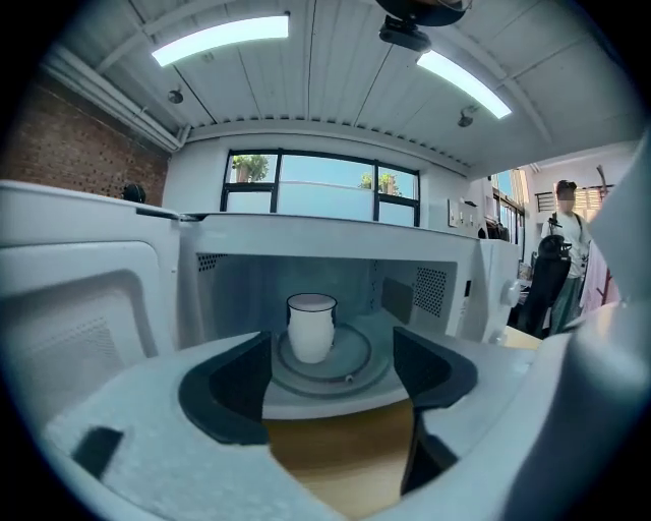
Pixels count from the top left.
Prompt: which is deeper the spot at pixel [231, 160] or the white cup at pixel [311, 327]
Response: the spot at pixel [231, 160]

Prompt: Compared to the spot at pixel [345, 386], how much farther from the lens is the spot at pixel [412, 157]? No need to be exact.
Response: ~2.0 m

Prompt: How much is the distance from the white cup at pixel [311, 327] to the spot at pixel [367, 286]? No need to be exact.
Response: ~0.2 m

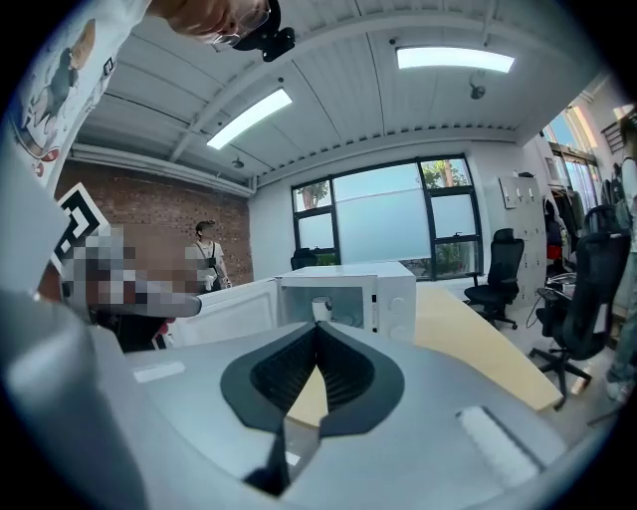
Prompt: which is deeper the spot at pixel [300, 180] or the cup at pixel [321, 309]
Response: the spot at pixel [300, 180]

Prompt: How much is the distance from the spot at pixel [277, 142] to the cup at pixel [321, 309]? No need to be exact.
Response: ~2.6 m

